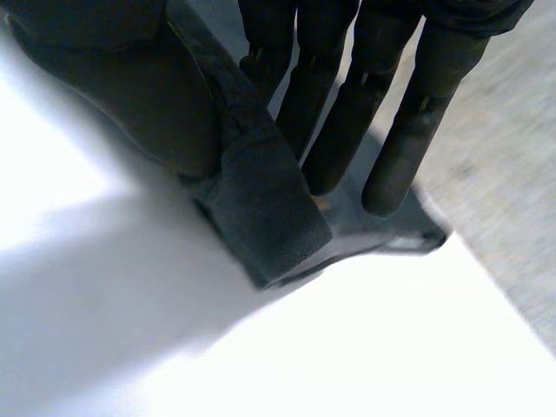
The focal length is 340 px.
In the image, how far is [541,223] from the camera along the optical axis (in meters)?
0.495

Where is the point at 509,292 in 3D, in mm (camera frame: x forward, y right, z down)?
(532, 368, 136)

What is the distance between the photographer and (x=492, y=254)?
1.764 feet

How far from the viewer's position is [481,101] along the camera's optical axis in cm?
51.4

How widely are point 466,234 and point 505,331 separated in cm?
16.8

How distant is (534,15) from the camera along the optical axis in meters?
0.464

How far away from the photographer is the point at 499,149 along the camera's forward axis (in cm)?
51.1

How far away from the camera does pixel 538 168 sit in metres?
0.488

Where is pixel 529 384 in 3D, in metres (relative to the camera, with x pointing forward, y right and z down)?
(0.379, 0.284, 0.200)

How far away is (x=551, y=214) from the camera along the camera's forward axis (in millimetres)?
487

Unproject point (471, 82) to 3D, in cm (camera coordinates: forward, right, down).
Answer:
(51.8, 30.0, -18.8)

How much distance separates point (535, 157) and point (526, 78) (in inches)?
4.44

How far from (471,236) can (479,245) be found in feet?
0.060

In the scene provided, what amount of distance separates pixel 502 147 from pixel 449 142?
0.073m

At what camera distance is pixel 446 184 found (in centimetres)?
56.0

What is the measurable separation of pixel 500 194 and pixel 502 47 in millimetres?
214

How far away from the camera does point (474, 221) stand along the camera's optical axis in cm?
54.5
